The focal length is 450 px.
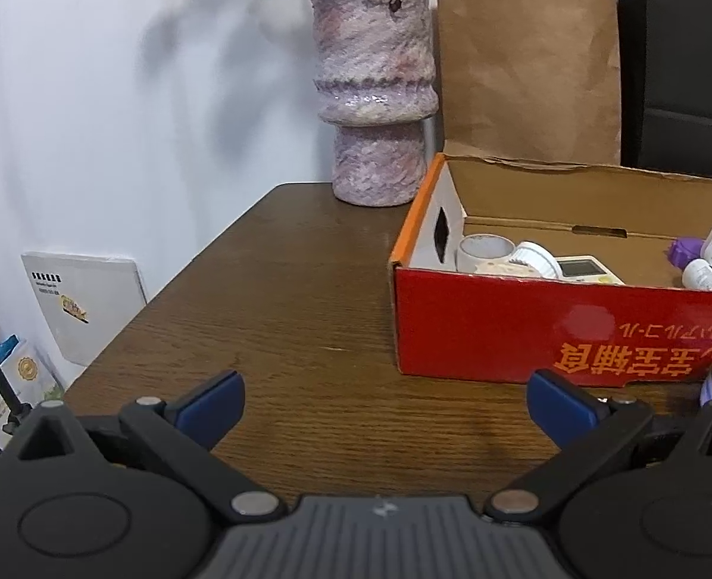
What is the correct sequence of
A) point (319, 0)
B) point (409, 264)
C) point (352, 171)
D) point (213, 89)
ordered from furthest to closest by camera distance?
point (213, 89) → point (352, 171) → point (319, 0) → point (409, 264)

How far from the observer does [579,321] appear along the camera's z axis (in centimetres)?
19.8

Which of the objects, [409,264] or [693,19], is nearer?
[409,264]

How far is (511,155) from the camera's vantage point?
452 mm

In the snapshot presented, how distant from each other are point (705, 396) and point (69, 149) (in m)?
0.939

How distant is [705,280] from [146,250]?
0.819 metres

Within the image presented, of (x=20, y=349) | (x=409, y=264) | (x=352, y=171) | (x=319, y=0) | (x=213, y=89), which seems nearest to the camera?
(x=409, y=264)

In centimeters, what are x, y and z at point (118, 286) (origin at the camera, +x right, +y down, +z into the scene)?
(-48.2, 0.0, 81.0)

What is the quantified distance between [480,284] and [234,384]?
122 mm

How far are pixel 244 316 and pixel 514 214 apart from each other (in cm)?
26.6

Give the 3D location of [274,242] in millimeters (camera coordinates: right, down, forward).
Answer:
(-79, -45, 420)

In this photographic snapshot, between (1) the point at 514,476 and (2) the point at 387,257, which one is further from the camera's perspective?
(2) the point at 387,257

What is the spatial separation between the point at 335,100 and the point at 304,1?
19.1 cm

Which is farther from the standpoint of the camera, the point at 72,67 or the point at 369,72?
the point at 72,67

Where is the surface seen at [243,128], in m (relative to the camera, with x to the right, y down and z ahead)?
(-0.163, -0.226, 0.590)

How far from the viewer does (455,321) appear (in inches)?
8.58

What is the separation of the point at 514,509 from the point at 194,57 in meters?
0.663

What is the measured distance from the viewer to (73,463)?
63 mm

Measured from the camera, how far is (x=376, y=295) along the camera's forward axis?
0.327 meters

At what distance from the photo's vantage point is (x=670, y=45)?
308 millimetres

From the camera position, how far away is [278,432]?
22.1 centimetres

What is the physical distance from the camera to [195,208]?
680 millimetres

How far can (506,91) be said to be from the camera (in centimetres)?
42.3
